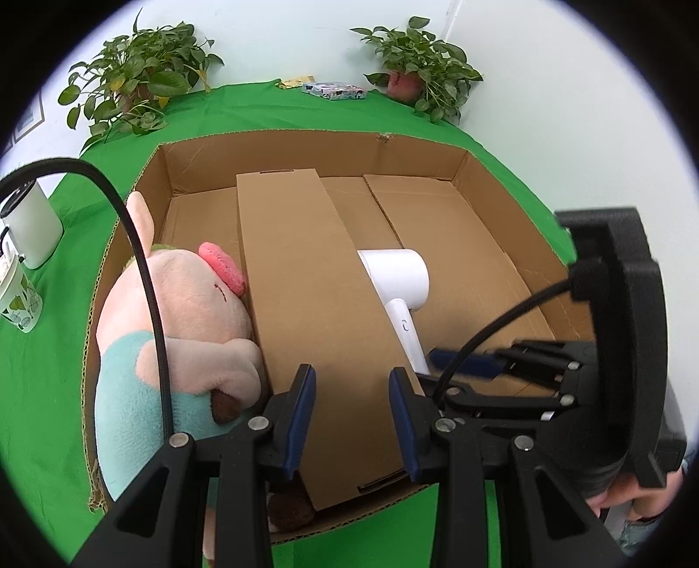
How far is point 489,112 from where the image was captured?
62.4 cm

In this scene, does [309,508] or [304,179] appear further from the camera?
[304,179]

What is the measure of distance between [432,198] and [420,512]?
1.228ft

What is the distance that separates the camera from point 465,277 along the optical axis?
282 mm

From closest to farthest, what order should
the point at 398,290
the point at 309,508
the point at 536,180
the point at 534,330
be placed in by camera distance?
1. the point at 309,508
2. the point at 398,290
3. the point at 534,330
4. the point at 536,180

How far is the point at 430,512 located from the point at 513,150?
2.842ft

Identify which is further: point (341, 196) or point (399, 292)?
point (341, 196)

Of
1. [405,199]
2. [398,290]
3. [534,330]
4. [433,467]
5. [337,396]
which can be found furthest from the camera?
[405,199]

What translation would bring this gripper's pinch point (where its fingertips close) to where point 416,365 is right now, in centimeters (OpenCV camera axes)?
(4.5, 1.1, 4.3)

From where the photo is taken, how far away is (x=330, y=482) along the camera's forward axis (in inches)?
3.97

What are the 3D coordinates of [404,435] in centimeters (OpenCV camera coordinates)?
(1.8, 4.6, 8.0)

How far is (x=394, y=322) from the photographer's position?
18.9 cm

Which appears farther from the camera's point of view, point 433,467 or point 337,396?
point 337,396

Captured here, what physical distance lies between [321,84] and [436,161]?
1.973 ft

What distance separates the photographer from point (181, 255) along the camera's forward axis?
4.48 inches

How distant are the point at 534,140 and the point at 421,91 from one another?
431mm

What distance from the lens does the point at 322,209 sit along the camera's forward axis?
20.0 centimetres

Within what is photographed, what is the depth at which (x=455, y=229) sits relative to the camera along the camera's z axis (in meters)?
0.33

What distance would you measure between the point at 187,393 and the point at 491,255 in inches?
13.84

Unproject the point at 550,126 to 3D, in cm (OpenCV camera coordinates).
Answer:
(53.8, -46.5, 45.6)

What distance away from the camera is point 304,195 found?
207mm

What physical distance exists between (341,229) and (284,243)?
0.143 ft

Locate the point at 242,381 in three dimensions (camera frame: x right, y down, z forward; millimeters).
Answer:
(-46, 35, 104)

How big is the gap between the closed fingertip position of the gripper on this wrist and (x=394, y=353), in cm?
2.9

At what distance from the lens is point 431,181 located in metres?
0.39

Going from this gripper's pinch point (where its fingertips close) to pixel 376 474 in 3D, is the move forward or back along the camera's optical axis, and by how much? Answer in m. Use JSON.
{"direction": "back", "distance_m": 0.023}

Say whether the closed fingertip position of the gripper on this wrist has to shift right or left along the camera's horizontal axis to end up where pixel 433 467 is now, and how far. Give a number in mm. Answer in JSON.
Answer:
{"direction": "right", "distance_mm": 24}
